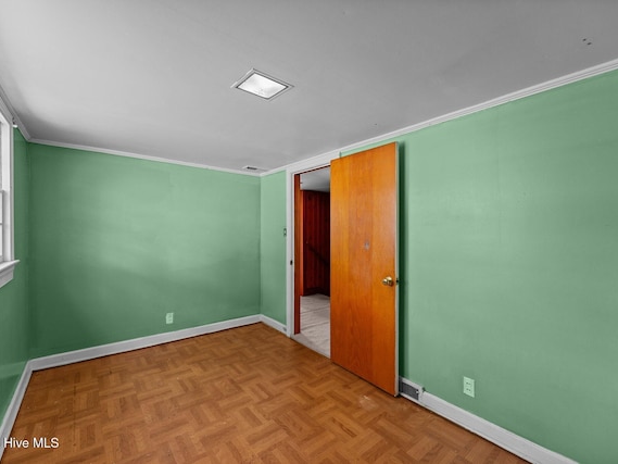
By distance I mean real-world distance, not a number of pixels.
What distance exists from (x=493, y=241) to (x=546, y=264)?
0.31 metres

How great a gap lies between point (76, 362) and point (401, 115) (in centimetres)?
385

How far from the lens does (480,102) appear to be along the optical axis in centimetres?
190

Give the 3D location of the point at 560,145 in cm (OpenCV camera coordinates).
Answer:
(144, -50, 163)

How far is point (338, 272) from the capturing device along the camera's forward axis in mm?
2887

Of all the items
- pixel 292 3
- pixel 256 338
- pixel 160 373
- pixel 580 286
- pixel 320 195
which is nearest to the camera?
pixel 292 3

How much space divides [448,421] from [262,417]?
4.45ft

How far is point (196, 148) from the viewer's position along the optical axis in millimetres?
2973

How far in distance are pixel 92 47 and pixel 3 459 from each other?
94.0 inches

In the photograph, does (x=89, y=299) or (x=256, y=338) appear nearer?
(x=89, y=299)

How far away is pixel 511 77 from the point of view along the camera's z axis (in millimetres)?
1594

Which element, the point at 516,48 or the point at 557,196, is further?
the point at 557,196

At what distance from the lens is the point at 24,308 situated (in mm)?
2503

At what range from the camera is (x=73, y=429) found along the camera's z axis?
1.93 meters

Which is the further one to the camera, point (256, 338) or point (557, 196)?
point (256, 338)

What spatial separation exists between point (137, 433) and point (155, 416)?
18 cm

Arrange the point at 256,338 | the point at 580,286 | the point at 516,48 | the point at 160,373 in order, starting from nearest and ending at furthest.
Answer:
the point at 516,48
the point at 580,286
the point at 160,373
the point at 256,338

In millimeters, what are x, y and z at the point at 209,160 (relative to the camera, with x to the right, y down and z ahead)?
(-1232, -881, 3479)

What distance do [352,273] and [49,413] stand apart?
8.55 feet

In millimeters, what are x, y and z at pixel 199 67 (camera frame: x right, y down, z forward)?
(-578, -862, 1486)

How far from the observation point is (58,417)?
205cm

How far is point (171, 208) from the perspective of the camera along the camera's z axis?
11.4ft

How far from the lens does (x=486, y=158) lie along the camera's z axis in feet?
6.35
